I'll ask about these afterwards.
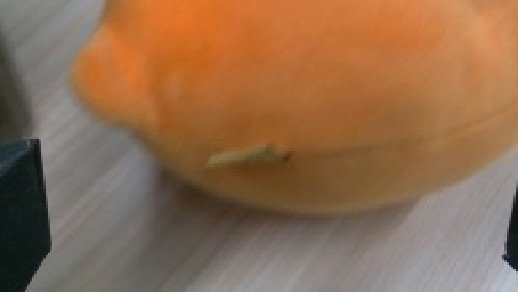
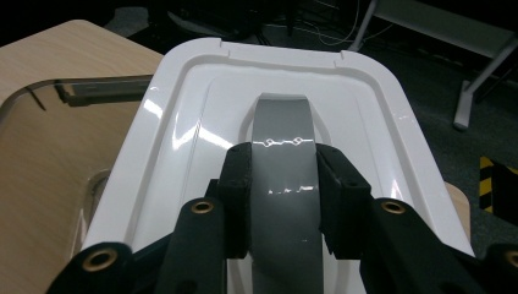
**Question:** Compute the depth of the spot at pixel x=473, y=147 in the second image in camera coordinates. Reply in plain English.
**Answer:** In camera coordinates, the spot at pixel x=473, y=147 in the second image has a depth of 140.2 centimetres.

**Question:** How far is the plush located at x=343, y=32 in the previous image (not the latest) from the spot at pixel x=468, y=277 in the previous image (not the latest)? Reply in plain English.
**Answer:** Straight-line distance, the plush located at x=343, y=32 in the previous image (not the latest) to the spot at pixel x=468, y=277 in the previous image (not the latest): 10.3 centimetres.

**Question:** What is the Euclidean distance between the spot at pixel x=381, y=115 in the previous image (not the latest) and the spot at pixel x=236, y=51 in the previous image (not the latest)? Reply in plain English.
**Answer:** Between the spot at pixel x=381, y=115 in the previous image (not the latest) and the spot at pixel x=236, y=51 in the previous image (not the latest), the distance is 4.2 centimetres.

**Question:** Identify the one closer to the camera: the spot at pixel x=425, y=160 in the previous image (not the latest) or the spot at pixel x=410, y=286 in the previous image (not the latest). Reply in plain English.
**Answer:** Between the spot at pixel x=410, y=286 in the previous image (not the latest) and the spot at pixel x=425, y=160 in the previous image (not the latest), the nearer to the camera turns out to be the spot at pixel x=425, y=160 in the previous image (not the latest).

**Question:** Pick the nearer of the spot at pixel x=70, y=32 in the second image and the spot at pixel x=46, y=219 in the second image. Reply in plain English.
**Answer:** In the depth comparison of the spot at pixel x=70, y=32 in the second image and the spot at pixel x=46, y=219 in the second image, the closer one is the spot at pixel x=46, y=219 in the second image.

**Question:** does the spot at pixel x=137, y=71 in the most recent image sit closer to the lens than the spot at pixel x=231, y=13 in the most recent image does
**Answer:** Yep.

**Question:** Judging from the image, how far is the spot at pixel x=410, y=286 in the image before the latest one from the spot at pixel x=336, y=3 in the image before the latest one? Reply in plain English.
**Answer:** The spot at pixel x=336, y=3 in the image before the latest one lies at a distance from the spot at pixel x=410, y=286 in the image before the latest one of about 10.2 centimetres.

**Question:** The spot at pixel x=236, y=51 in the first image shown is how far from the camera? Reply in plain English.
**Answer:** Looking through the camera, the spot at pixel x=236, y=51 in the first image shown is about 13.0 centimetres away.

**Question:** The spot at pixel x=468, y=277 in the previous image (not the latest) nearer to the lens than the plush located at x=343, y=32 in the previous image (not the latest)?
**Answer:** Nope.

